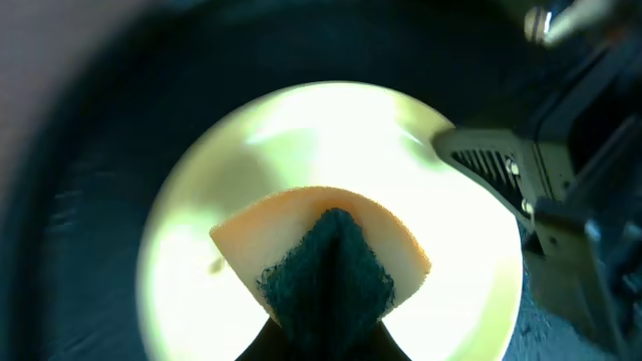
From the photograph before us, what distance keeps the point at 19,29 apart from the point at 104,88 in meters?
0.049

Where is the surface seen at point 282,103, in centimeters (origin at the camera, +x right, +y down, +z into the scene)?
(-2.1, -4.1, 17.0)

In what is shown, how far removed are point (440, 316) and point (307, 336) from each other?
0.453 feet

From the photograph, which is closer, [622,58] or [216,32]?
[622,58]

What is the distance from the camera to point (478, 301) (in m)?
0.181

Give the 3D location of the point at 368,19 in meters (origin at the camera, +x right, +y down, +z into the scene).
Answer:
(0.025, -0.091, 0.182)

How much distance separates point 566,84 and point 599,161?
0.039 m

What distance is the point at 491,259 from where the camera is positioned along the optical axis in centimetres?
17.9

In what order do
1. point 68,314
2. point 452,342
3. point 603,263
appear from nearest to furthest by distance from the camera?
point 603,263 < point 68,314 < point 452,342

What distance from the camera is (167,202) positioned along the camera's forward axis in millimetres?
161

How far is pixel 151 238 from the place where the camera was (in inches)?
6.42

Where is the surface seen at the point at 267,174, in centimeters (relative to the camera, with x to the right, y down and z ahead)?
(-3.0, -0.3, 17.4)

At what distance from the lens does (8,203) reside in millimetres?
156

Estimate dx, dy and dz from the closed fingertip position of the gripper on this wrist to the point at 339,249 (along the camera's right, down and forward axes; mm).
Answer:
(5, -17, -15)

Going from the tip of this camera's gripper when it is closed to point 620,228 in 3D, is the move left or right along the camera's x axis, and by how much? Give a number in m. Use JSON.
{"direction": "right", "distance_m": 0.074}

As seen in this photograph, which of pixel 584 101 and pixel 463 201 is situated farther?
pixel 463 201

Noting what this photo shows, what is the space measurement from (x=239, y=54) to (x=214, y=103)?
0.029 metres

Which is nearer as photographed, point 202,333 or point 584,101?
point 584,101

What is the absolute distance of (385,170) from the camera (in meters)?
0.180

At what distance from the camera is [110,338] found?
0.526ft

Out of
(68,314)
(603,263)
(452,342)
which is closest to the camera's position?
(603,263)

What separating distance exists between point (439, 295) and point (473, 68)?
13.1cm

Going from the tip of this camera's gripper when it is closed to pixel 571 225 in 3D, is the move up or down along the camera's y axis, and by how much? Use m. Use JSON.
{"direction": "up", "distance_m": 0.024}

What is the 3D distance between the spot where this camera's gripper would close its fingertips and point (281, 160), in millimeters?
94

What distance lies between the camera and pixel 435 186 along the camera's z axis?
17.8 centimetres

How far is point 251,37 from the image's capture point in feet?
0.567

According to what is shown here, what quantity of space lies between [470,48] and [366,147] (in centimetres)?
8.6
